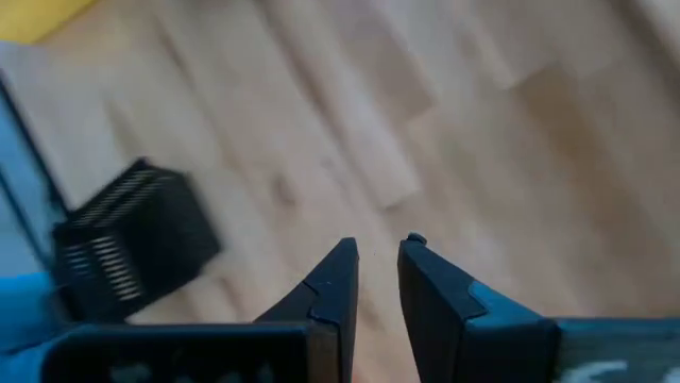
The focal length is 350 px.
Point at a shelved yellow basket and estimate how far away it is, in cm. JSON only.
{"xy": [32, 17], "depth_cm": 35.1}
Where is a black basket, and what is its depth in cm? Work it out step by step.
Location: (135, 240)
Endpoints: (97, 195), (156, 298)
Apparent size = √((156 - 97)² + (298 - 195)²) = 119 px
True size ≈ 11.2 cm
Distance = focal length × true size / apparent size = 350 × 11.2 / 119 = 32.9 cm
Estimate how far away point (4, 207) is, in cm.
43.4
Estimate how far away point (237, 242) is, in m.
0.33
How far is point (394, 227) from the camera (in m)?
0.28
